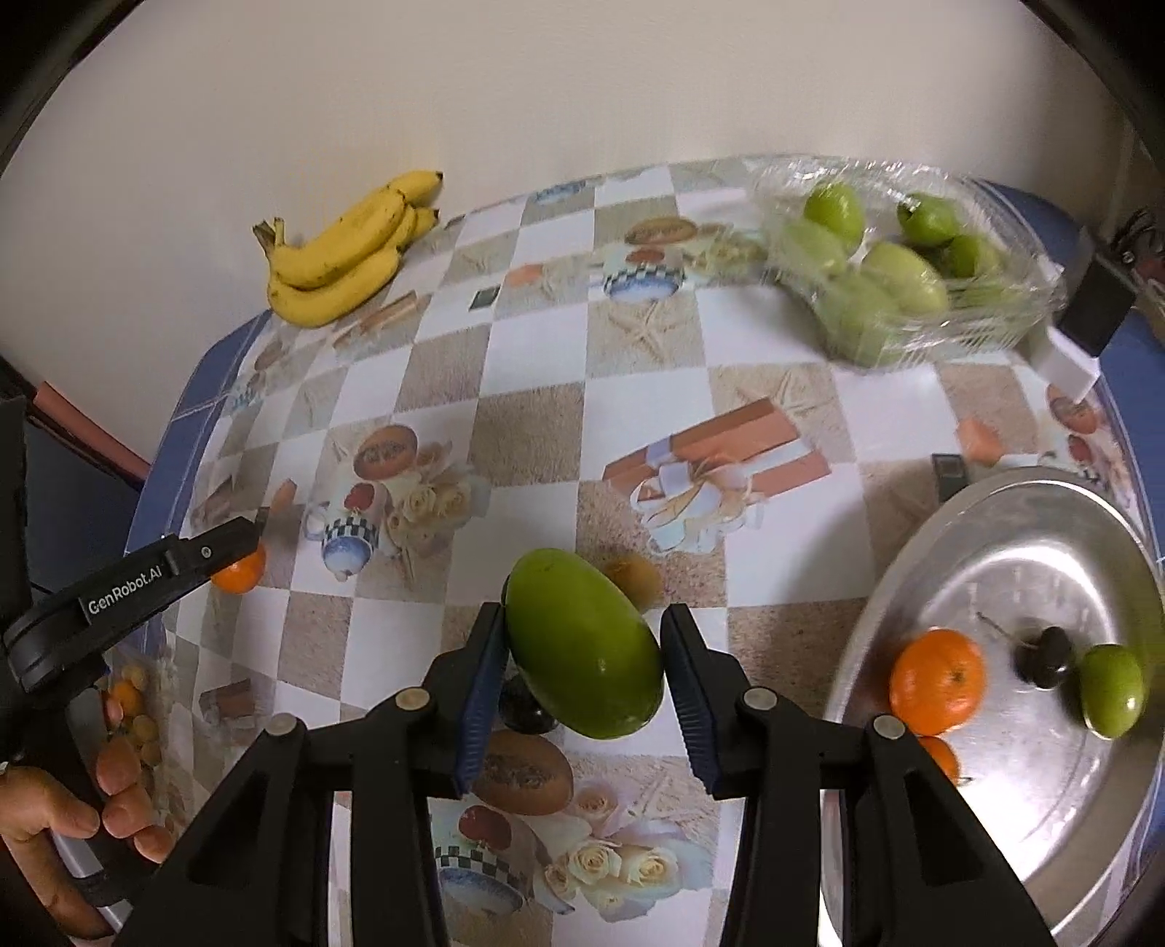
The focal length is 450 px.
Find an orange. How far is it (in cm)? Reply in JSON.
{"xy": [239, 570], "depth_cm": 17.0}
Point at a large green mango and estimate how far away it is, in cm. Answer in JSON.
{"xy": [583, 653], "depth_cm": 10.5}
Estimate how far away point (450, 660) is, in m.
0.093
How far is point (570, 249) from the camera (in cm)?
29.6
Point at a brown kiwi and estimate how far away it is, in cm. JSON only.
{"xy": [636, 574], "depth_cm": 17.1}
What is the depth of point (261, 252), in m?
0.399
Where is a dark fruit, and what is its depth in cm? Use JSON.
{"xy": [526, 711], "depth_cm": 16.3}
